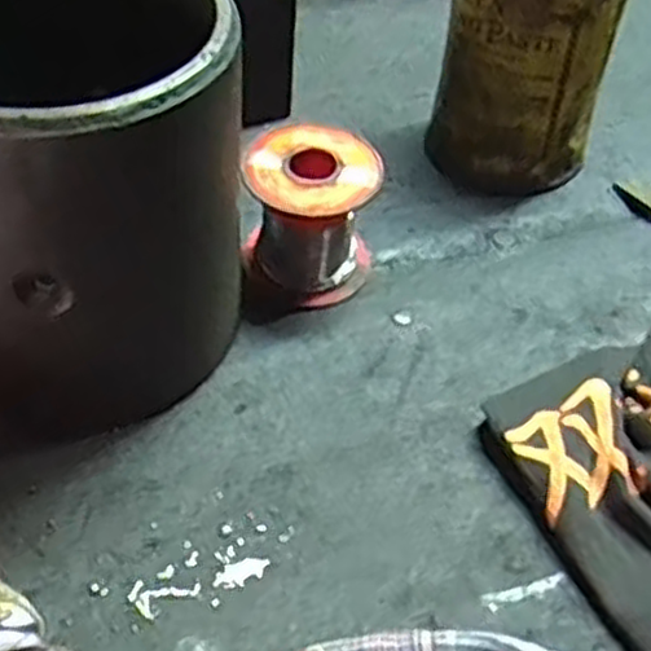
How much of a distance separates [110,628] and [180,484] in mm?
53

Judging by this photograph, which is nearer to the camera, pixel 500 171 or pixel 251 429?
pixel 251 429

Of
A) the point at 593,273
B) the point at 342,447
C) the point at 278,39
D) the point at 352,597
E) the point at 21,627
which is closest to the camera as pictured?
the point at 21,627

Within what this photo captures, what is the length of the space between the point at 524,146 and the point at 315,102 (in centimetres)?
12.2

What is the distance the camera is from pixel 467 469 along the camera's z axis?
337 mm

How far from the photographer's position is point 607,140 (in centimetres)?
48.0

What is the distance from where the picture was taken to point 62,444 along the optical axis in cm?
33.2

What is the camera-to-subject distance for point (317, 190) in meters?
0.352

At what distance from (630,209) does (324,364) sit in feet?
0.583

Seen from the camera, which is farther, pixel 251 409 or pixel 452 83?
pixel 452 83

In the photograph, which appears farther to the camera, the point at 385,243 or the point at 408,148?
the point at 408,148

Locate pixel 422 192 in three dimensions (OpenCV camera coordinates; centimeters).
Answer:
(4.5, -6.2, 44.1)

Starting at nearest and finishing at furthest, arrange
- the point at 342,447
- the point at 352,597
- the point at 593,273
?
the point at 352,597
the point at 342,447
the point at 593,273

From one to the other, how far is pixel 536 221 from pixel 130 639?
256mm

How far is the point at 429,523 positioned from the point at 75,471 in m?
0.122

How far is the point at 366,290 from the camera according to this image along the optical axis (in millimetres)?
395

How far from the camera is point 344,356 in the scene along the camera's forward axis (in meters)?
0.367

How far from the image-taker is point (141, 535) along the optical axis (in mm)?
314

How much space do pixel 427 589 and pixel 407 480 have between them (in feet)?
0.135

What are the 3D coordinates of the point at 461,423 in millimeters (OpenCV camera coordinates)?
(50, 36, 350)

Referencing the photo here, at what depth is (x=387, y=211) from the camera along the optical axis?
427 mm

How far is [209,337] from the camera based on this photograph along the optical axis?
342 millimetres

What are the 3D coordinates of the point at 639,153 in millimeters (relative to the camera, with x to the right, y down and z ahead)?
(157, -86, 477)
